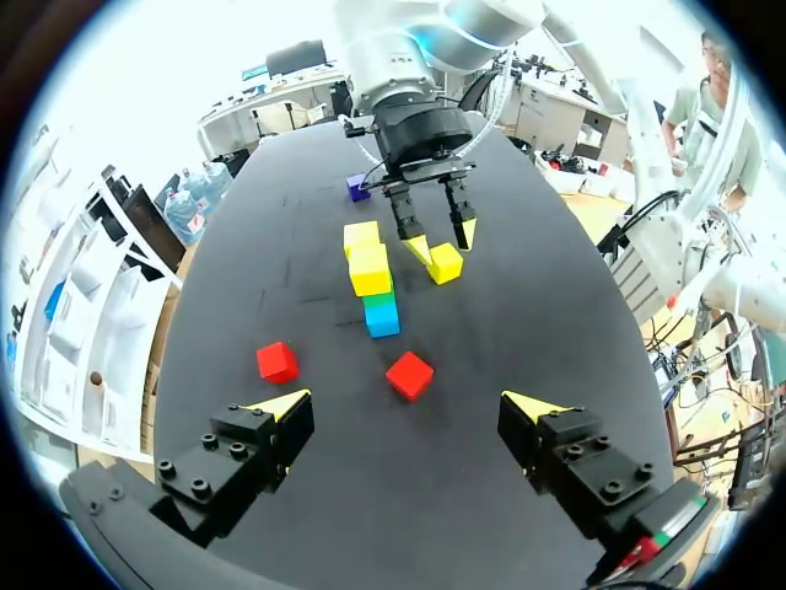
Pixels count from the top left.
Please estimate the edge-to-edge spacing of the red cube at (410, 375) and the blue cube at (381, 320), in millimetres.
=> 33
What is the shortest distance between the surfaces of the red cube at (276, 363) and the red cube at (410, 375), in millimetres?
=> 94
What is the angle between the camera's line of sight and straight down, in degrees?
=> 33
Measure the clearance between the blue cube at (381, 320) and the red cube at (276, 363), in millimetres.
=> 82
